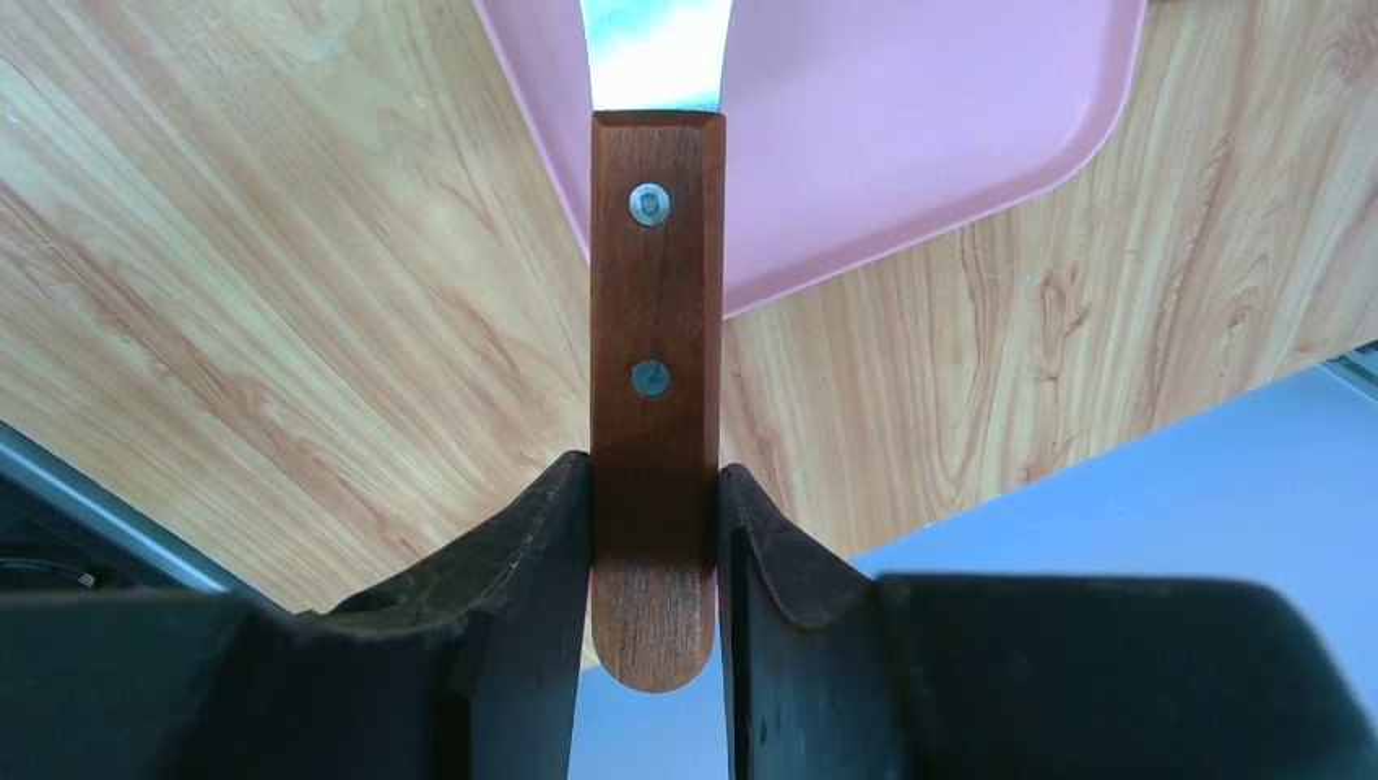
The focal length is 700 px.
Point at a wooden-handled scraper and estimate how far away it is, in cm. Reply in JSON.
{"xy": [655, 293], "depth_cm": 12.2}
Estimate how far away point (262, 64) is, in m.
0.198
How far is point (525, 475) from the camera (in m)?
0.335
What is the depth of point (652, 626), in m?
0.139
